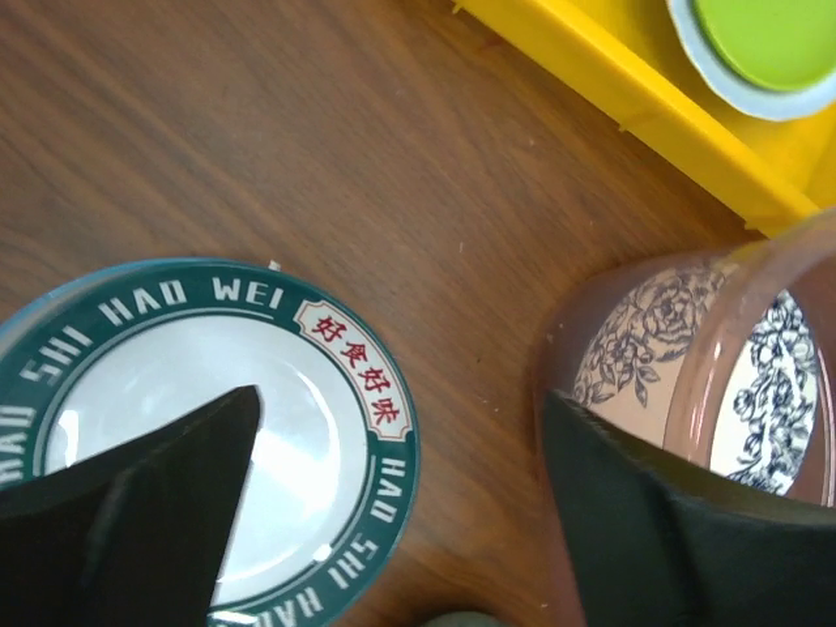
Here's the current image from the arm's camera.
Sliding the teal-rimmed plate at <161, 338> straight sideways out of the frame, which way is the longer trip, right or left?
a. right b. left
a
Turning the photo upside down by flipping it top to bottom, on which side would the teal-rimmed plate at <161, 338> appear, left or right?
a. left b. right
a
